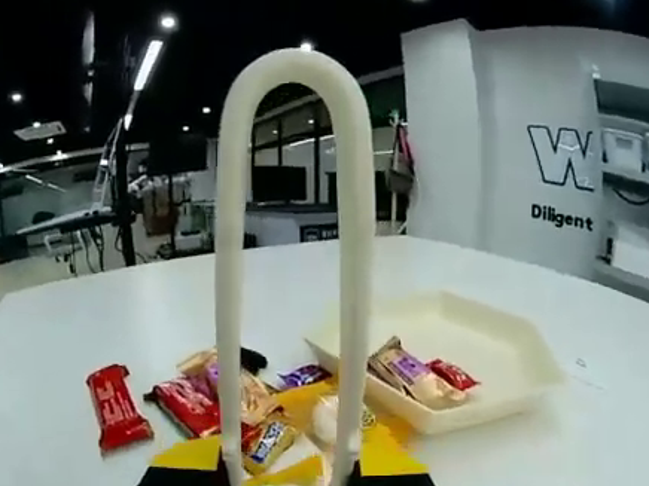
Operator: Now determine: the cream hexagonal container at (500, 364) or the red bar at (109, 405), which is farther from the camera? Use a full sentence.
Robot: Comparing how far the cream hexagonal container at (500, 364) and the red bar at (109, 405) are from the camera, the farther is the cream hexagonal container.
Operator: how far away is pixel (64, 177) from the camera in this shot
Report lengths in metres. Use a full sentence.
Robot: By my estimate, pixel (64, 177) is 3.807 m from the camera.
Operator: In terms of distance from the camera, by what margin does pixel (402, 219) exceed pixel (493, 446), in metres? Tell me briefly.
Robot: Relative to pixel (493, 446), pixel (402, 219) is further back by 2.545 m.
